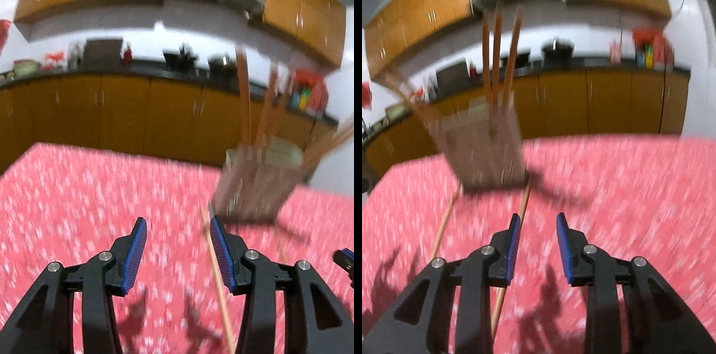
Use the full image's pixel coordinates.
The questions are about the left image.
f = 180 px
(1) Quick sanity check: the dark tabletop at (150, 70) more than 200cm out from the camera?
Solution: no
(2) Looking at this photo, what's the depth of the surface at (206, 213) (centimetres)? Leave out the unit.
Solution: 31.8
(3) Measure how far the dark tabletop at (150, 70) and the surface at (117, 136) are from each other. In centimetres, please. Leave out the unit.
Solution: 59.3
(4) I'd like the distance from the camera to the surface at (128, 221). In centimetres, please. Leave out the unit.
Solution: 27.1
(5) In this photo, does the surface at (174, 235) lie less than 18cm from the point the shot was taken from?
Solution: no
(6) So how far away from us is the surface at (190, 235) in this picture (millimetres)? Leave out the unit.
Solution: 273
